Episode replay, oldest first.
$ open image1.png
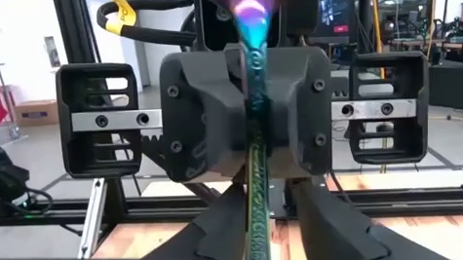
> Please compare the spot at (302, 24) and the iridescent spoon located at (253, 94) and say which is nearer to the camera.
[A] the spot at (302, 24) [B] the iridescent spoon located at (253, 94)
B
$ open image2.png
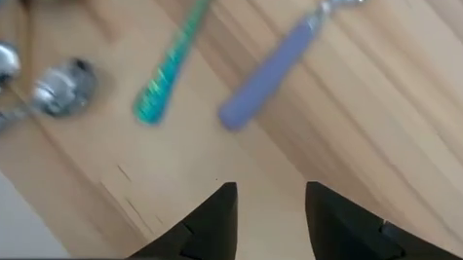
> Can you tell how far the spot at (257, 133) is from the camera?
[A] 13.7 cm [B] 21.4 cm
B
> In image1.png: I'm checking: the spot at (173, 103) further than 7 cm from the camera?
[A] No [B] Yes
B
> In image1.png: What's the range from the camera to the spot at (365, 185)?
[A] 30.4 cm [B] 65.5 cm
B
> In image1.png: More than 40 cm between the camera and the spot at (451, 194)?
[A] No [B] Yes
B
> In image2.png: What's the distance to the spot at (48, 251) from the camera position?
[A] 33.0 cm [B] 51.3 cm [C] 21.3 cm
C
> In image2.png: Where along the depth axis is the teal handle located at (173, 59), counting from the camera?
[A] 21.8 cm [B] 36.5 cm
A
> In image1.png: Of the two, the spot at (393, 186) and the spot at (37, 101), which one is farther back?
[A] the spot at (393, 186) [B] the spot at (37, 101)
B
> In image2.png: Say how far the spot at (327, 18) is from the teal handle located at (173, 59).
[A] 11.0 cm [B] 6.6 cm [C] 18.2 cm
A
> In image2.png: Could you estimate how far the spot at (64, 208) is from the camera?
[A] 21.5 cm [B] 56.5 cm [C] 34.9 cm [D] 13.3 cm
A
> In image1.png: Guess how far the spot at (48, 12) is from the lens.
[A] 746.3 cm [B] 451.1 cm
B
